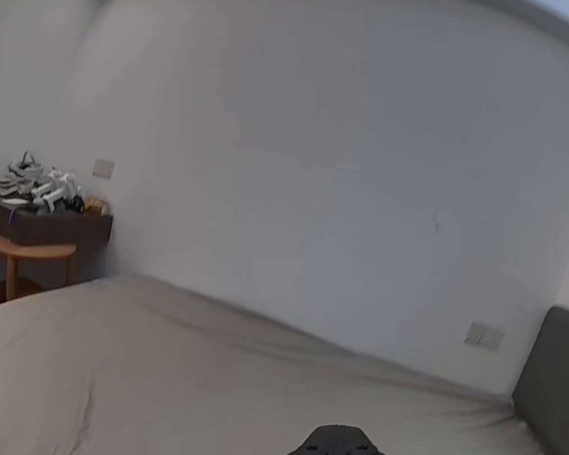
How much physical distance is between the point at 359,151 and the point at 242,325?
2.939 ft

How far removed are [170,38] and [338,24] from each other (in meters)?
0.967

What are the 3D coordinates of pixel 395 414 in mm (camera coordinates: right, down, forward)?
(340, 587, 843)

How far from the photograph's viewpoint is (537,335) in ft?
3.491

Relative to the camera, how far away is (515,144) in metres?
1.166

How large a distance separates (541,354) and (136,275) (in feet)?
6.478

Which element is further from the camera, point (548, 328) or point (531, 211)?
point (531, 211)

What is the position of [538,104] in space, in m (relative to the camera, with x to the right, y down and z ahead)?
(1.138, -0.661, 1.133)

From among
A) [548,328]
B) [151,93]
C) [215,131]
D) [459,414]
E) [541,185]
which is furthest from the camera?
[151,93]

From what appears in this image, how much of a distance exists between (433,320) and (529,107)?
3.683 ft

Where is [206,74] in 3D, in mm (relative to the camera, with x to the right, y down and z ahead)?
(-427, -816, 1581)

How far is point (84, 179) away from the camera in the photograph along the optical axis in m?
1.805

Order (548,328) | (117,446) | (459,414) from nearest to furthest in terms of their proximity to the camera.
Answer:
1. (117,446)
2. (459,414)
3. (548,328)

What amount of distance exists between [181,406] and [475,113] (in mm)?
1558

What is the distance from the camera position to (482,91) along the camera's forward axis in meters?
1.213

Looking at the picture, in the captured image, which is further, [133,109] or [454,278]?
[133,109]

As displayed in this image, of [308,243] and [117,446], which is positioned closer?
[117,446]

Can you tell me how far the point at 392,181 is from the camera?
4.313 ft

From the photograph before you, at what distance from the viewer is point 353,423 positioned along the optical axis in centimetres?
75.9

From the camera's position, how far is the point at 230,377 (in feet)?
2.894

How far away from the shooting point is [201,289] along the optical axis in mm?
1542

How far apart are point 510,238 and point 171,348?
1412 mm

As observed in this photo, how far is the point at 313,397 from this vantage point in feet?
2.846
